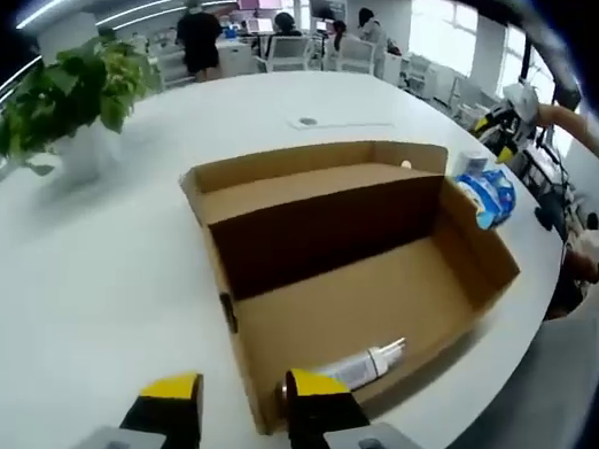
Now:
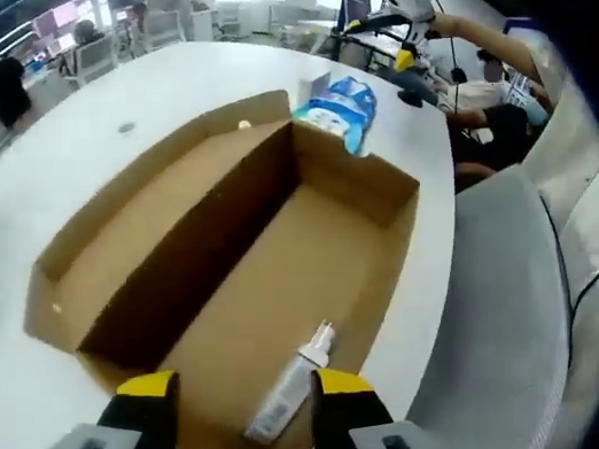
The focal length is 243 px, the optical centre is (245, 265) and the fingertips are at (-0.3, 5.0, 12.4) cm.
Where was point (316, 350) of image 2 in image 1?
[382, 358]
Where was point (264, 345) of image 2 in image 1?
[342, 332]
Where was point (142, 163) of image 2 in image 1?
[314, 151]
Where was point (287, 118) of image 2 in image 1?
[440, 173]
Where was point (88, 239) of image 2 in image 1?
[244, 178]
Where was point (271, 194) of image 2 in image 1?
[401, 228]
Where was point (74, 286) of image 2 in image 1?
[216, 199]
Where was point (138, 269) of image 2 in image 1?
[277, 207]
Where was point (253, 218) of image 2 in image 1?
[379, 236]
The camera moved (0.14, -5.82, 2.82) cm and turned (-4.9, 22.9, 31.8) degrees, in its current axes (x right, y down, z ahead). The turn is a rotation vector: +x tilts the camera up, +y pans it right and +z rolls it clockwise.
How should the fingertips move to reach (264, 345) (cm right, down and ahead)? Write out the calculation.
In image 1: (342, 332)
Lens distortion: small
Without the rotation = (342, 332) rotated by (4.9, -22.9, -31.8) degrees = (257, 276)
Parallax in y = 276 - 345 = -69 px
Pixels from centre = 276 - 265 = 11 px
Depth = (focal length * move down - pixels from centre * move ahead) / parallax = (243 * (-5.82) - 11 * 2.82) / (-69) = (-1414.26 - 31.02) / (-69) = -1445.28 / (-69) = 20.9 cm
Right of the camera ≈ 1.7 cm
Down from the camera ≈ 7.1 cm
Offset = (right, down, depth) - fingertips = (1.7, 7.1, 20.9) - (-0.3, 5.0, 12.4) = (2.0, 2.1, 8.5) cm
Between the fingers? no
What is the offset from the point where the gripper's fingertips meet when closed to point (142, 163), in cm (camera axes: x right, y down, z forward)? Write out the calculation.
In image 1: (314, 151)
Lens distortion: too large to triangulate
Depth by eye ≈ 26.9 cm
Right of the camera ≈ -13.0 cm
Down from the camera ≈ -12.9 cm
Offset = (right, down, depth) - fingertips = (-13.0, -12.9, 26.9) - (-0.3, 5.0, 12.4) = (-12.7, -17.9, 14.5) cm
Between the fingers? no
